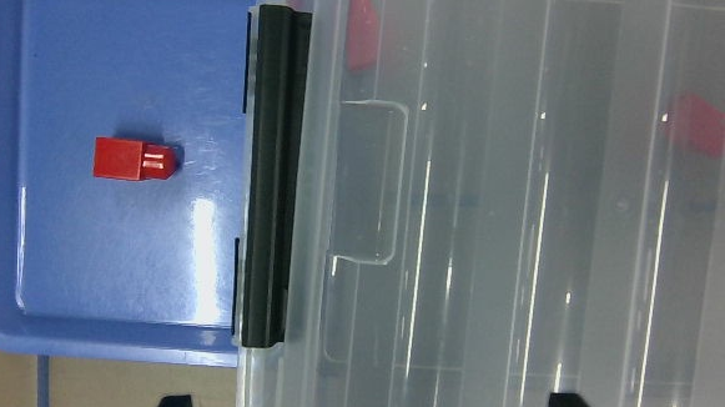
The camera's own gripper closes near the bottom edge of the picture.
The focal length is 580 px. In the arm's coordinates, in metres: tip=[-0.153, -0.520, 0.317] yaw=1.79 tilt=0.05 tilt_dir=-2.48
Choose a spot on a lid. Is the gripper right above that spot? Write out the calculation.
Lid: at (110, 33)
Spot straight below the gripper: (352, 239)
Gap right in the image ≈ -0.193 m
Gap up in the image ≈ 0.170 m
Image right, in the arm's axes = (cos(yaw), sin(yaw)) = (cos(1.79), sin(1.79)) = (-0.217, 0.976)
Image up, in the arm's axes = (-sin(yaw), cos(yaw)) = (-0.976, -0.217)
Move = gap right * image right + gap up * image up = -0.193 * (-0.217, 0.976) + 0.170 * (-0.976, -0.217) = (-0.124, -0.225) m
Target = tip + move = (-0.153, -0.520) + (-0.124, -0.225) = (-0.277, -0.745) m
Distance to move = sqrt((-0.124)^2 + (-0.225)^2) = 0.257 m
Lined up (within 0.02 m)? 0.257 >= 0.02, so no
